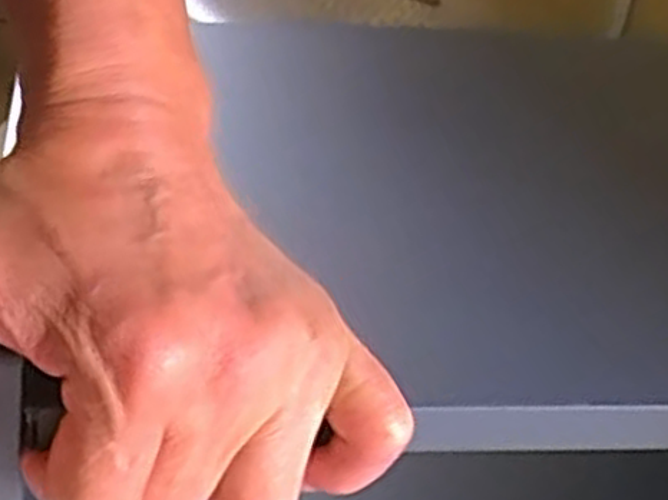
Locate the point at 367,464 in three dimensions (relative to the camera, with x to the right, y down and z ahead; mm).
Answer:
(8, 53, 248)

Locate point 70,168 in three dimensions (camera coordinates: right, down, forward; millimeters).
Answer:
(-67, -20, 237)

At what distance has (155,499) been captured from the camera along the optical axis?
0.233 m

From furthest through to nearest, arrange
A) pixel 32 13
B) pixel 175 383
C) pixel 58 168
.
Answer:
pixel 32 13
pixel 58 168
pixel 175 383

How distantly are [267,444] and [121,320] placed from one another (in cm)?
5.3

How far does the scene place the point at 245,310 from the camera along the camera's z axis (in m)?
0.235

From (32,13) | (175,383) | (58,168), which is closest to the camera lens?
(175,383)

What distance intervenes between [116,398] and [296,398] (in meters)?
0.049

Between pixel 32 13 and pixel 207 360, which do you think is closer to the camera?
pixel 207 360

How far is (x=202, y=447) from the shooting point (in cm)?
23.1

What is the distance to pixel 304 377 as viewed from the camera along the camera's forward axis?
9.52 inches

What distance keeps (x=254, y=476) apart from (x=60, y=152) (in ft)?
0.312

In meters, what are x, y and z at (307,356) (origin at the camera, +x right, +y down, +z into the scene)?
(-0.007, 0.026, 0.241)

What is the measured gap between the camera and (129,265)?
0.222 m

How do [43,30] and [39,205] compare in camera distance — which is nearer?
[39,205]

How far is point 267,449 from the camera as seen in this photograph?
0.788 feet

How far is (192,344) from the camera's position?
217 millimetres

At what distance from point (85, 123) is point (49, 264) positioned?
4.8 cm

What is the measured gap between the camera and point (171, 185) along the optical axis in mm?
250

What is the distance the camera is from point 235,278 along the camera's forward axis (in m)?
0.241

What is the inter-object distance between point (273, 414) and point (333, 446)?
0.025 m

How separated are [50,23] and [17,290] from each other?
83 millimetres

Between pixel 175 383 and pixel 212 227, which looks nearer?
pixel 175 383
